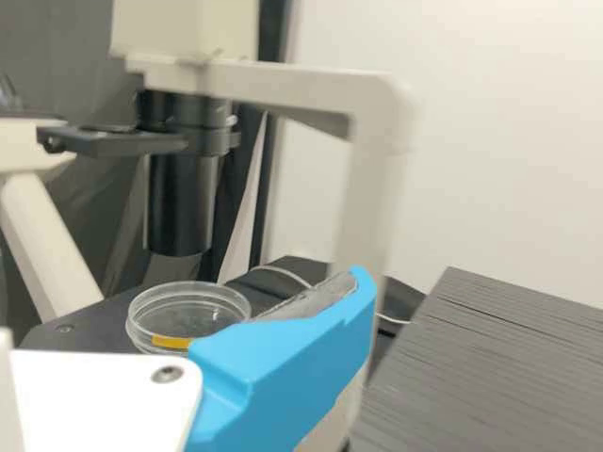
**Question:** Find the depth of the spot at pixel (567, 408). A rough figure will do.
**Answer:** The depth is 35 cm.

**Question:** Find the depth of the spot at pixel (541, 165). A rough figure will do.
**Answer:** The depth is 63 cm.

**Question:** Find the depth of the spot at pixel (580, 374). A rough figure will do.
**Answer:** The depth is 41 cm.

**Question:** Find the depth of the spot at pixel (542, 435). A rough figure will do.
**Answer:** The depth is 32 cm.

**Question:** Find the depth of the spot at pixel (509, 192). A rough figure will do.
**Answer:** The depth is 66 cm.

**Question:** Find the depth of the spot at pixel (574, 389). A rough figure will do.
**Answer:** The depth is 38 cm.

